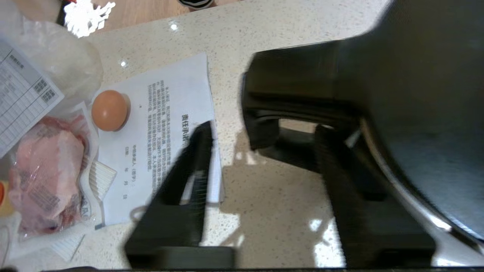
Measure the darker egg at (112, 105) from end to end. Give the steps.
Real size ≈ 5.8 cm
Endpoints: (104, 130), (117, 91)
Size in pixels = sqrt((117 - 104)^2 + (130 - 91)^2) = 41 px
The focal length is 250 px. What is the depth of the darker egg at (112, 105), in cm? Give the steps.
Distance = focal length * real size / size in pixels = 250 * 5.8 / 41 = 35.4 cm
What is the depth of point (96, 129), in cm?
36.4
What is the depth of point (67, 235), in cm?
32.8
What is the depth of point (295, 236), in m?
0.247
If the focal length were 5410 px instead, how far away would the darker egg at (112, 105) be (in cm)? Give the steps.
Distance = focal length * real size / size in pixels = 5410 * 5.8 / 41 = 765.3 cm
